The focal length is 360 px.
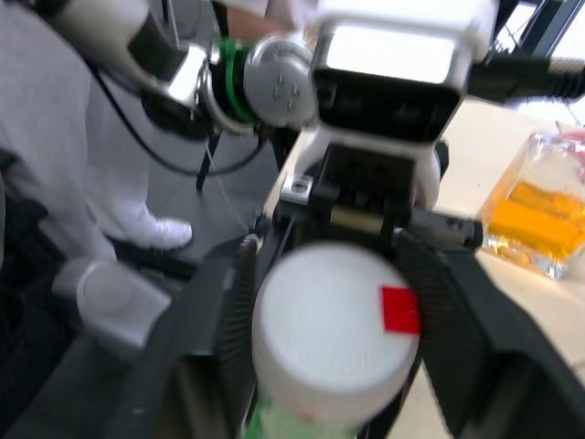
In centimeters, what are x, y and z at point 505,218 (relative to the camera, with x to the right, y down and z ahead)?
(20.8, 0.3, 34.2)

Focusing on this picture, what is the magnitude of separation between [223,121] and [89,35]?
4.03 inches

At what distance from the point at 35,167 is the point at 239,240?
675mm

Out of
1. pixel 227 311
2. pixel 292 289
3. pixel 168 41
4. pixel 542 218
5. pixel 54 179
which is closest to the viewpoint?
pixel 227 311

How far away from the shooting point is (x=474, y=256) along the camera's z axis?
0.244 ft

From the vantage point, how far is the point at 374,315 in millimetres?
85

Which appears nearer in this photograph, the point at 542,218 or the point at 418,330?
the point at 418,330

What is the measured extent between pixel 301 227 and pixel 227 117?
0.559ft

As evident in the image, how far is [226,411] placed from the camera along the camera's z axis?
0.063 m

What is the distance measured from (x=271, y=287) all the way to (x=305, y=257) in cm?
1.4

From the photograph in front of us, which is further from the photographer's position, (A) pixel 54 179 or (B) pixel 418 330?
(A) pixel 54 179

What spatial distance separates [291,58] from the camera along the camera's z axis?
212 millimetres

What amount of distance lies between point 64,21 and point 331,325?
0.258m

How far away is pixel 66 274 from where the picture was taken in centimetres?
40.5

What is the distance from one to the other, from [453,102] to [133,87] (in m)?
0.260

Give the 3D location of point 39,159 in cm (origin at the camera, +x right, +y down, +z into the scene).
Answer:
(-42.5, -9.4, 60.8)

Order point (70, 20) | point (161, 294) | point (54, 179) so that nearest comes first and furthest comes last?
1. point (70, 20)
2. point (161, 294)
3. point (54, 179)

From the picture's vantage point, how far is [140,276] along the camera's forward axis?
0.466 metres

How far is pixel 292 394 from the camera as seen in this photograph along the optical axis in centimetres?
7.9

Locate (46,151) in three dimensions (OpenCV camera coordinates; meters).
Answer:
(-0.416, -0.108, 0.612)

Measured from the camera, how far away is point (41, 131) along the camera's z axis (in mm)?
591

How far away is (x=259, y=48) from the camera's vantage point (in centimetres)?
21.8
